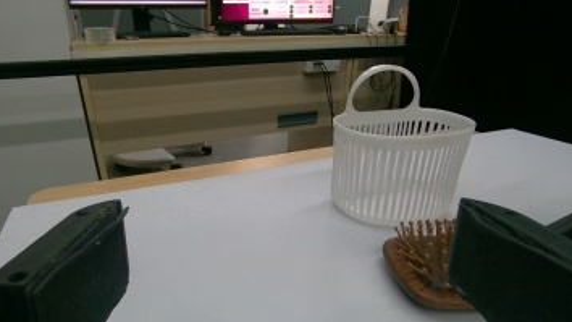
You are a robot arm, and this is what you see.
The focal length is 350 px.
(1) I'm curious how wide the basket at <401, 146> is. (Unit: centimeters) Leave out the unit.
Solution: 11.8
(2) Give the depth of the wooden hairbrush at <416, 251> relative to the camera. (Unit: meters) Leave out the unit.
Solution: 0.278
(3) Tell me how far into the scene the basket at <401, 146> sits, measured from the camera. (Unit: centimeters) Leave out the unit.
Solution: 29.6
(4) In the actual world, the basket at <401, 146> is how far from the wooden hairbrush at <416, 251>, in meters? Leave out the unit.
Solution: 0.088
